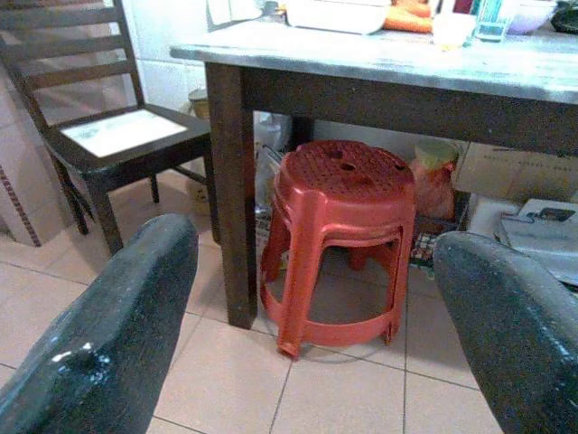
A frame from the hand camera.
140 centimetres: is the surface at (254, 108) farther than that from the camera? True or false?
false
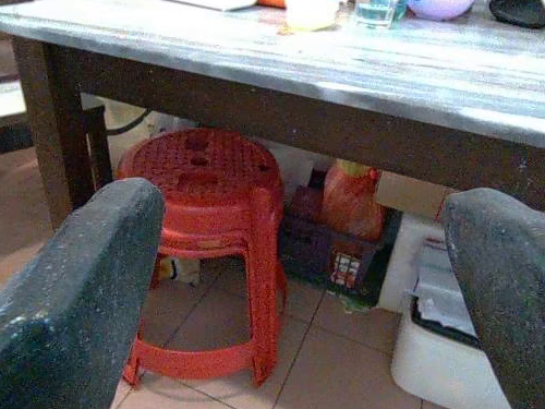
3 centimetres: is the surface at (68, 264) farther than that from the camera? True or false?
true
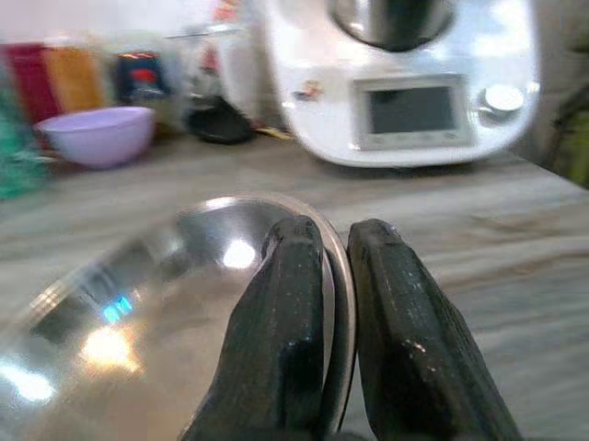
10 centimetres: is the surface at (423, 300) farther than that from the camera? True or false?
false
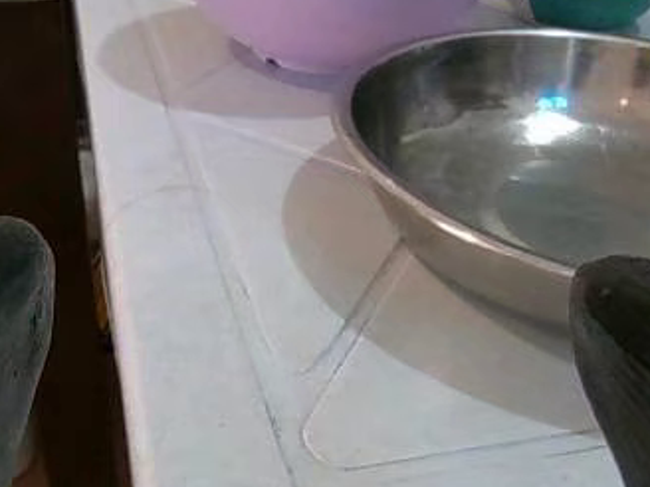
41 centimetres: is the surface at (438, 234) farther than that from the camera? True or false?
false
